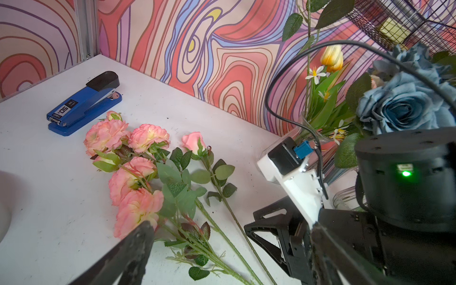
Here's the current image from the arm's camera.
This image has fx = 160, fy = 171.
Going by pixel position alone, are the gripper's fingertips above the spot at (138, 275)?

Yes.

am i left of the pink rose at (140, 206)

No.

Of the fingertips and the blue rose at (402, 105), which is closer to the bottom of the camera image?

The fingertips.

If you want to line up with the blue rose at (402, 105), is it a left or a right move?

right

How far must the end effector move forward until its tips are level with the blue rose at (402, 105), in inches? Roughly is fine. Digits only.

5

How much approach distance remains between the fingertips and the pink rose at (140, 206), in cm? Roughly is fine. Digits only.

9

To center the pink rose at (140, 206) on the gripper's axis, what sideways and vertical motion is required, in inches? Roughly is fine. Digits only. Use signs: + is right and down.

-5, 3

